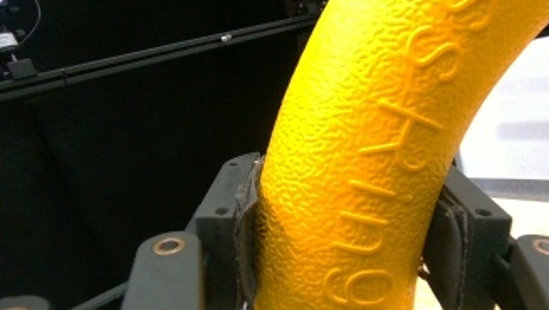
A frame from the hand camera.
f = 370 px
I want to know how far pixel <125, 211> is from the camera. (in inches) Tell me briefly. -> Pixel <125, 211> sits about 39.3 inches away.
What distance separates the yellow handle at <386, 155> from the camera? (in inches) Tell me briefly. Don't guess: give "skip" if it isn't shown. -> Close to 2.6 inches.
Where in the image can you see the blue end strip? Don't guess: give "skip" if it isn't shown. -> skip
